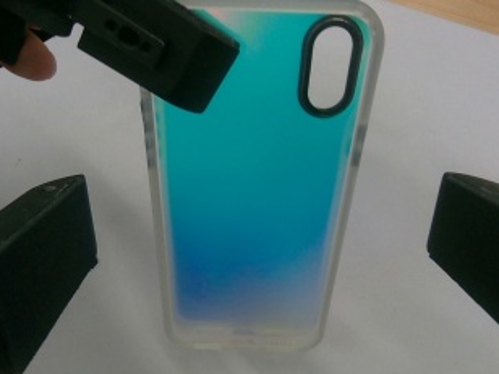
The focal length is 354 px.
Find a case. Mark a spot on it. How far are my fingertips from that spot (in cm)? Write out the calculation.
Where the fingertips would meet: pixel (263, 214), depth ≈ 11.2 cm
Case: pixel (258, 187), depth ≈ 13.3 cm
Ahead = object depth − fingertip depth = 13.3 − 11.2 = 2.1 cm
Right of the fingertips ≈ 0.0 cm
Down from the fingertips ≈ -0.9 cm
Distance = √(ahead² + right² + down²) = √(2.1² + 0.0² + (-0.9)²) = 2.3 cm
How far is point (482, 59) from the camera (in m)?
0.29
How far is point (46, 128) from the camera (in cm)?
32.7
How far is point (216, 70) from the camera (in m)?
0.10
